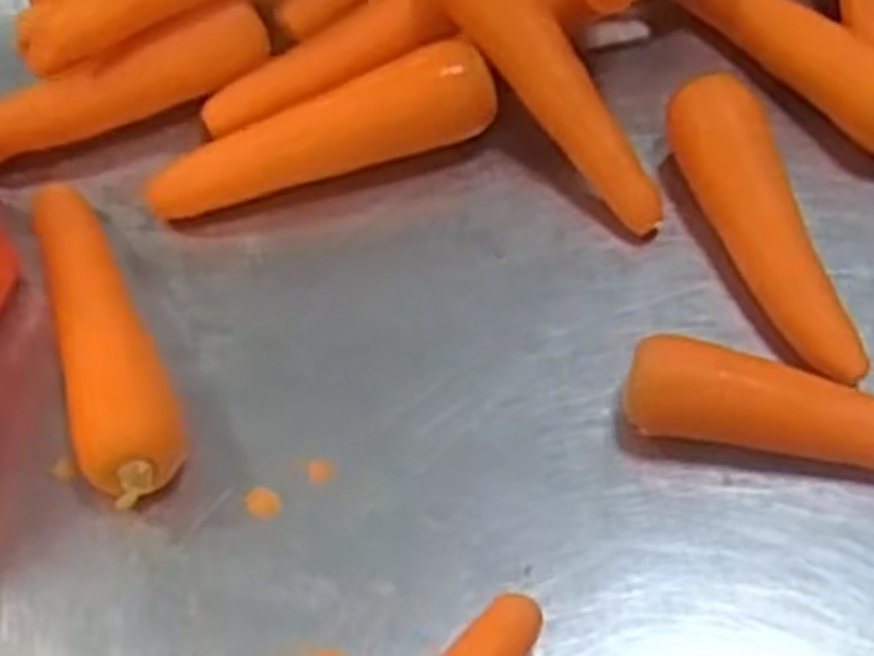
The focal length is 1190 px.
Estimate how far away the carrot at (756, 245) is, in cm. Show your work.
Edges: (707, 74), (839, 383)
Actual span ≈ 16.9 cm
Apparent span = sqrt((839 - 707)^2 + (383 - 74)^2) = 336 px
Distance = focal length * actual span / apparent span = 1190 * 16.9 / 336 = 59.9 cm
